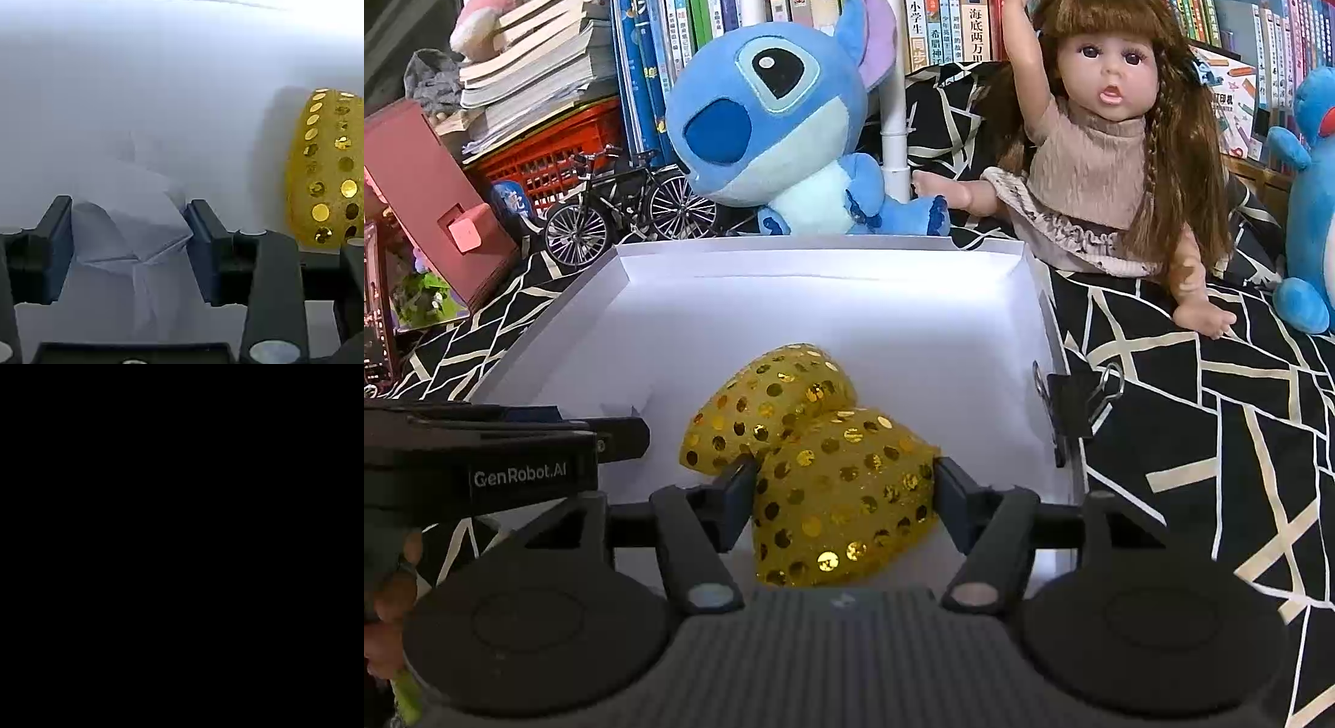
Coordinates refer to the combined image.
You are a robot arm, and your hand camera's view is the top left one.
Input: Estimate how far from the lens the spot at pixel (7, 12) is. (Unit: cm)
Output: 23 centimeters.
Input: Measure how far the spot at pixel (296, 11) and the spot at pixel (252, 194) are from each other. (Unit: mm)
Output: 136 millimeters.
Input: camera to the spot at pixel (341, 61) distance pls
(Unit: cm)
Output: 26 centimeters.
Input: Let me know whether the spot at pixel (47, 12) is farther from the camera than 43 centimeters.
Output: No.
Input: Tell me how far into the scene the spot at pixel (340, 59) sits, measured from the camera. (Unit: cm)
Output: 26 centimeters.
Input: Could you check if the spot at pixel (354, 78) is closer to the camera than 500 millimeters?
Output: Yes.
